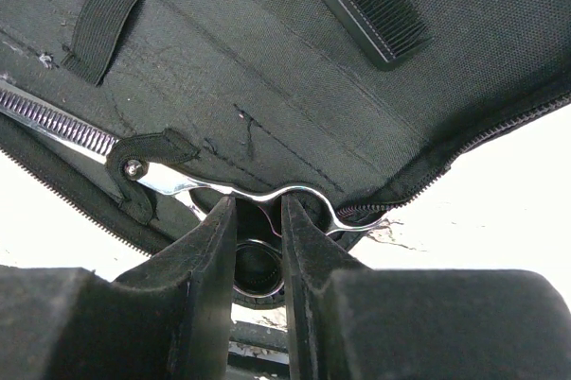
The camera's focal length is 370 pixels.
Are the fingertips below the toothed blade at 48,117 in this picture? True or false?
True.
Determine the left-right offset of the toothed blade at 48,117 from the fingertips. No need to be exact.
8 cm to the left.
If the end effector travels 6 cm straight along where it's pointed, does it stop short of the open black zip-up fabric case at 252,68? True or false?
False.
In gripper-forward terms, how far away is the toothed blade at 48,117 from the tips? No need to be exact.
Approximately 3 cm.
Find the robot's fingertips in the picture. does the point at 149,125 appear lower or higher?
Higher.
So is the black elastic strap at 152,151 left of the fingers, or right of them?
Left.
